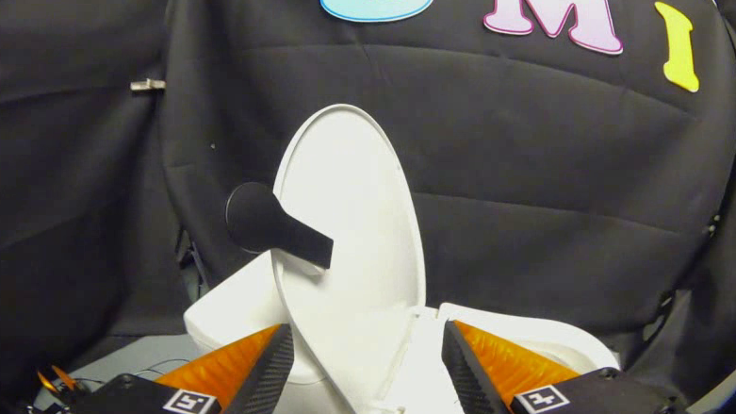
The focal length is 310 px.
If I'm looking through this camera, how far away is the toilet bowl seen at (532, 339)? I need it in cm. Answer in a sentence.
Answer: The distance from the camera to the toilet bowl seen at (532, 339) is 51.6cm.
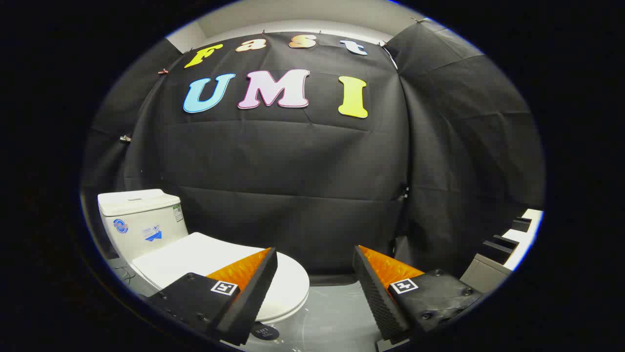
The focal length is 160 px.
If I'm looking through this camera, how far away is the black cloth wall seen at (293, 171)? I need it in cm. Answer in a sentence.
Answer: The distance from the camera to the black cloth wall seen at (293, 171) is 71.8cm.
